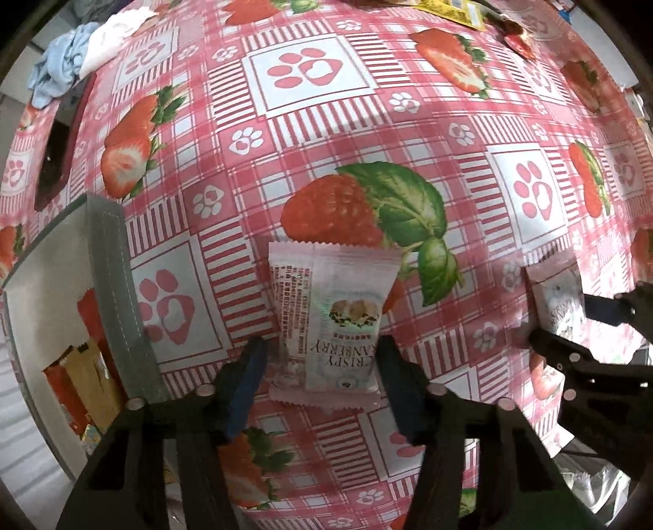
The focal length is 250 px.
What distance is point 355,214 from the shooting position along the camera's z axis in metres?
0.12

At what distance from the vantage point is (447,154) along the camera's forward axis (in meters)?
0.12

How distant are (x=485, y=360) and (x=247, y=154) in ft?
0.61

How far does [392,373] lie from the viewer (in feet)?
0.31

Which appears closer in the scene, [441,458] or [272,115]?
[441,458]

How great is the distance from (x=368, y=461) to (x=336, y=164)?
180 millimetres

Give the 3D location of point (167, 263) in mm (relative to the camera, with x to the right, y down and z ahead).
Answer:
(-89, -9, 127)

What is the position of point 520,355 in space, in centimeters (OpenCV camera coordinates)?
(13.5, 5.3, 12.5)

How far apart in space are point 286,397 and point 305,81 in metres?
0.19

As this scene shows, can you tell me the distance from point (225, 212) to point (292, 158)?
0.151ft

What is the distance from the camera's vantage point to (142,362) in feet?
0.37

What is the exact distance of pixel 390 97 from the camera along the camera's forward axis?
12.4cm

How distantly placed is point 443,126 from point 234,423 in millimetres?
186

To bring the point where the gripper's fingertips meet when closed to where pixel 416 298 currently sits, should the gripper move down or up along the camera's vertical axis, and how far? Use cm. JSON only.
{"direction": "up", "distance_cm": 2.4}

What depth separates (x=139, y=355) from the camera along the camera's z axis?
0.11 metres

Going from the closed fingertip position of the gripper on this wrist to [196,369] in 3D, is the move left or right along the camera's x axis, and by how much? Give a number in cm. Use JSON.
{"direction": "left", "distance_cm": 7.3}

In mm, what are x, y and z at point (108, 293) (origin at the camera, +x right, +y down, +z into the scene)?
(-116, 8, 100)

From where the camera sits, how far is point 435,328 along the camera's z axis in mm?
126

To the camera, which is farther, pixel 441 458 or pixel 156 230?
pixel 156 230

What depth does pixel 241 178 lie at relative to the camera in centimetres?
12.5

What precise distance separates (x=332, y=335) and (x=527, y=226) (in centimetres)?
14.6

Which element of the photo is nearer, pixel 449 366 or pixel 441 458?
pixel 441 458

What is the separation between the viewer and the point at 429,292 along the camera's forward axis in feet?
0.41

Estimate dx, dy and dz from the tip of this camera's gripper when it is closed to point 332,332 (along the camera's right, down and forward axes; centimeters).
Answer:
(0.5, -1.1, -2.0)

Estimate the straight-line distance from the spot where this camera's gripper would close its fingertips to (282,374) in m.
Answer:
0.03
